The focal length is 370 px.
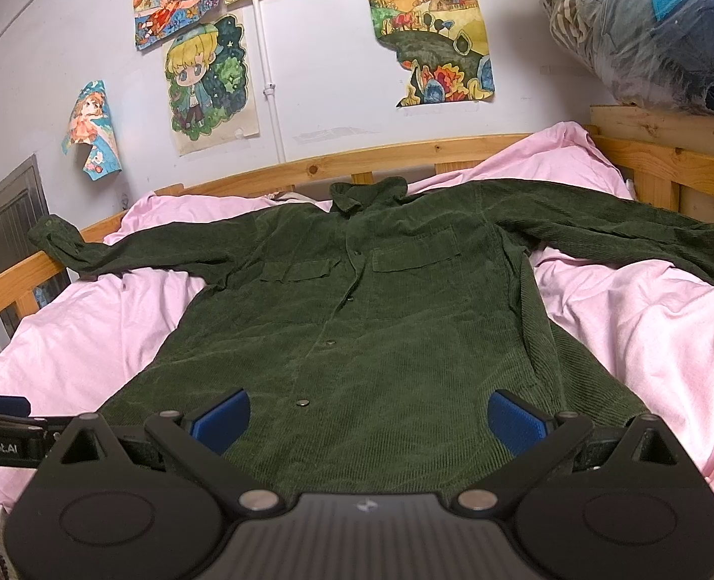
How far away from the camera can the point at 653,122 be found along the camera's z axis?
0.452 m

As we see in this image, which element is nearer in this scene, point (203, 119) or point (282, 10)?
point (282, 10)

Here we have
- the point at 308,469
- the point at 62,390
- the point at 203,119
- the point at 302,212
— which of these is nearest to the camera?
the point at 308,469

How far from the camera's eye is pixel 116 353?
0.455m

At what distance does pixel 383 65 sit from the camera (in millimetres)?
766

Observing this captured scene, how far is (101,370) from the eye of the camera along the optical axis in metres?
0.422

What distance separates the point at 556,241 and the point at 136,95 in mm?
1138

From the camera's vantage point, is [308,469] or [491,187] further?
[491,187]

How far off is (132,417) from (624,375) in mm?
468

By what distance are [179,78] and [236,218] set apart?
1.674 ft

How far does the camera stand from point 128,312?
0.510 metres

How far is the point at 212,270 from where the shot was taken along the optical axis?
63.7 cm

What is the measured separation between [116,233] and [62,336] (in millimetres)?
331

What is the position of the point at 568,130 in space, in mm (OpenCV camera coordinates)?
(429, -332, 634)

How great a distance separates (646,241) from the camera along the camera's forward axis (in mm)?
394

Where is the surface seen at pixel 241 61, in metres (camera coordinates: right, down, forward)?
(-0.301, -0.588, 0.801)

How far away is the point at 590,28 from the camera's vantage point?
41.5 cm
